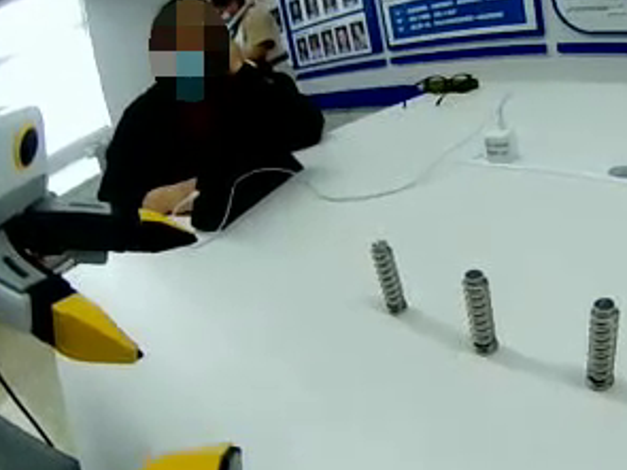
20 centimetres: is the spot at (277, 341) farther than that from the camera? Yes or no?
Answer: Yes.
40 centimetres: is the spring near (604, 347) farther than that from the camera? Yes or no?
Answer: No.
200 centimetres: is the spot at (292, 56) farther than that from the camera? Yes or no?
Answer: Yes.
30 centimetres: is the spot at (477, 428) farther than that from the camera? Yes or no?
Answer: No.
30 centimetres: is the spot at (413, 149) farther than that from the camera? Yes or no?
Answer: Yes.
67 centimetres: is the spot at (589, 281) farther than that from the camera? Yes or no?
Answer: No.
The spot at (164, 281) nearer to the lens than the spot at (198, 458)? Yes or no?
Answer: No.
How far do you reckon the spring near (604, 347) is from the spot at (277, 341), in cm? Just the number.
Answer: 24.2
